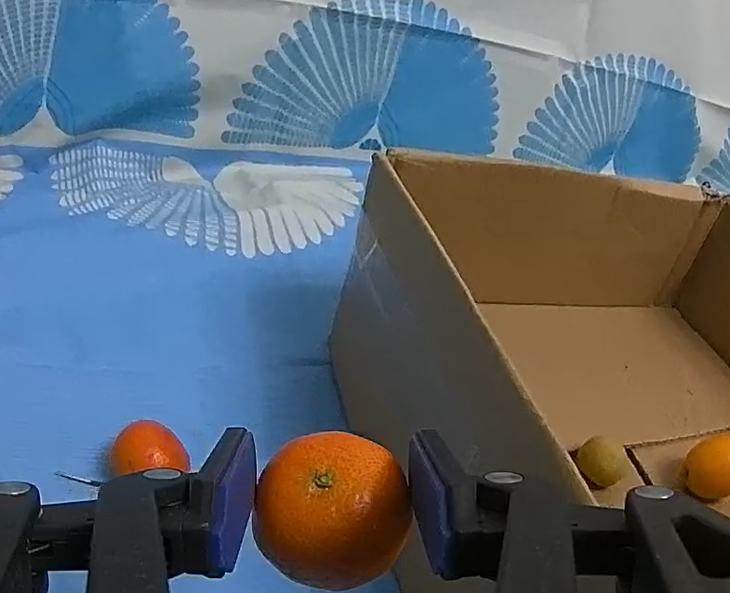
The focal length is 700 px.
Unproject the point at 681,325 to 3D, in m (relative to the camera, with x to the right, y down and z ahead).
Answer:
(0.240, 0.023, 0.488)

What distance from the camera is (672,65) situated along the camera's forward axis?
2.357 feet

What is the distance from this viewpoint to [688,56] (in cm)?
72.1

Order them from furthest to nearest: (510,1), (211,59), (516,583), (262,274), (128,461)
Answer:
(510,1)
(211,59)
(262,274)
(128,461)
(516,583)

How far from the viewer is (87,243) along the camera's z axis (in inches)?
17.92

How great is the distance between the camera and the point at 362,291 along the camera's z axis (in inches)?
15.00

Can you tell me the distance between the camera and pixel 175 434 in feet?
1.155

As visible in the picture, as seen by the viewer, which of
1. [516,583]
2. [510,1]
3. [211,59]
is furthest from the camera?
[510,1]

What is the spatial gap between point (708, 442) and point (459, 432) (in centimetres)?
18.0

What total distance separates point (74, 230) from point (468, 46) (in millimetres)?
395

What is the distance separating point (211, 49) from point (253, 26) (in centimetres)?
4.0

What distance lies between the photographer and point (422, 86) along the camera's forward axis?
625 mm

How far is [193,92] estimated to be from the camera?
54.8 cm

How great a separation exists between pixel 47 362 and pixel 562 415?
0.295 meters

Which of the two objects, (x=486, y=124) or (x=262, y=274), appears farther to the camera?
(x=486, y=124)

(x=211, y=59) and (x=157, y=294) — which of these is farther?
(x=211, y=59)

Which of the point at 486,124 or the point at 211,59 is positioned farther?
the point at 486,124

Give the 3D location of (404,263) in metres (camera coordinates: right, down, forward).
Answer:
(0.019, -0.016, 0.328)

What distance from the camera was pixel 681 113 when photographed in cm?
74.4

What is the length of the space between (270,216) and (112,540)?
45.1 centimetres

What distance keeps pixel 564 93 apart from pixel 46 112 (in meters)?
0.507

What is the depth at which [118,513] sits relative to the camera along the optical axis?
0.284 feet

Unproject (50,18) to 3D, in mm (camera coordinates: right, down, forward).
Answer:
(-248, -220, 478)
